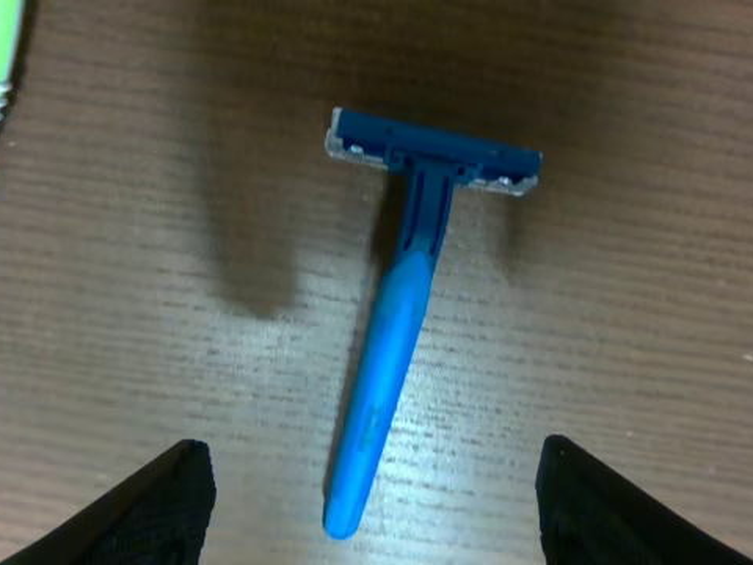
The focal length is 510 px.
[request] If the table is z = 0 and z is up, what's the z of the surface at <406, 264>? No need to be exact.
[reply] 18 millimetres
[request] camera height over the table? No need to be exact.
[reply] 112 millimetres
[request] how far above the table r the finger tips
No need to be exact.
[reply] 37 millimetres
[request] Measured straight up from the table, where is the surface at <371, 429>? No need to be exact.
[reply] 16 millimetres
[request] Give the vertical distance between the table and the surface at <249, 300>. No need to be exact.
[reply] 0 millimetres
